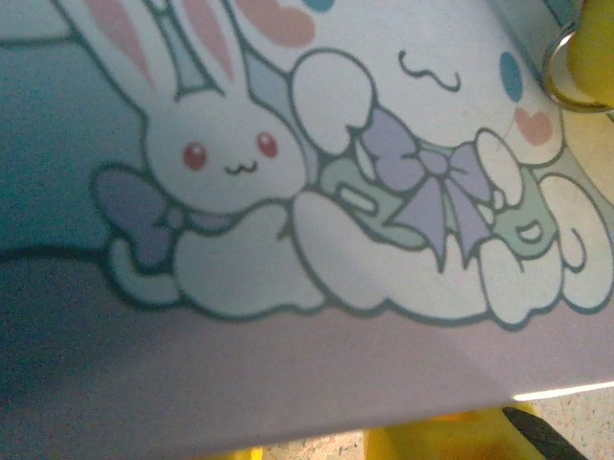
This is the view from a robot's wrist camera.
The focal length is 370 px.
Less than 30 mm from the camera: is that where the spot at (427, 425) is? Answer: no
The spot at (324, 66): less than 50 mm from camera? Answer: yes
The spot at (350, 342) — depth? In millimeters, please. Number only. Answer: 32
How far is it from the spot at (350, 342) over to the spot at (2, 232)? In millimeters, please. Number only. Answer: 26
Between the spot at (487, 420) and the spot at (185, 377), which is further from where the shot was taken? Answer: spot at (487, 420)
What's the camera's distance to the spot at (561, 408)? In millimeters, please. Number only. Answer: 167
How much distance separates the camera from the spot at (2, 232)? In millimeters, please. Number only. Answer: 23
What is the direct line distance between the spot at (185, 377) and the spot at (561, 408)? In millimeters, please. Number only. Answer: 200
